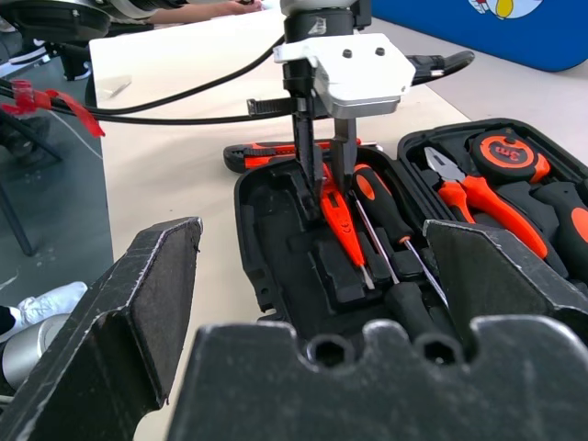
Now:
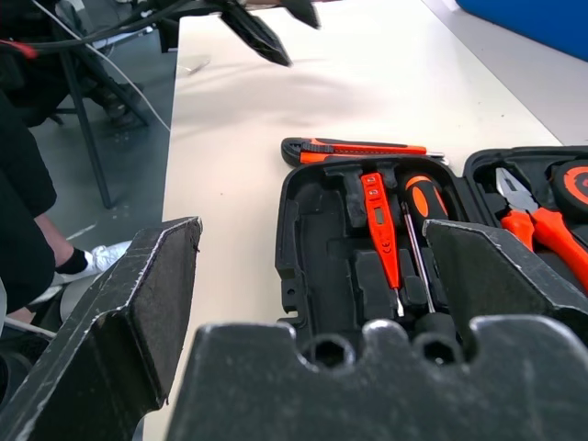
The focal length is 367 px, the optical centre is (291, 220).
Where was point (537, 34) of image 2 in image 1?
[430, 30]
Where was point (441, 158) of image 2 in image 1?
[375, 146]
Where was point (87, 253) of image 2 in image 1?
[13, 308]
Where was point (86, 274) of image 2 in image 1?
[16, 331]
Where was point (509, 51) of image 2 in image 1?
[411, 47]
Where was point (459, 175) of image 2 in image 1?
[394, 158]
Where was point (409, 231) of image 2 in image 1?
[361, 215]
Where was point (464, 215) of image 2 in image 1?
[406, 192]
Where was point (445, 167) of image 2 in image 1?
[381, 153]
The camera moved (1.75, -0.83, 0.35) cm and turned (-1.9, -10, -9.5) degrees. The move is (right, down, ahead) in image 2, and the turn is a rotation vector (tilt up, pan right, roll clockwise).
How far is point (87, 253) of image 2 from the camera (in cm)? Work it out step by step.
In image 1: (13, 308)
Lens distortion: small
Without the rotation = (13, 308) rotated by (1.9, 10, 9.5) degrees = (96, 250)
Parallax in x = 96 − 87 = 9 px, too small to triangulate
Depth by eye ≈ 106.8 cm
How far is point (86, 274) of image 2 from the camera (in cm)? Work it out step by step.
In image 1: (16, 331)
Lens distortion: small
Without the rotation = (16, 331) rotated by (1.9, 10, 9.5) degrees = (95, 270)
Parallax in x = 95 − 86 = 9 px, too small to triangulate
Depth by eye ≈ 105.0 cm
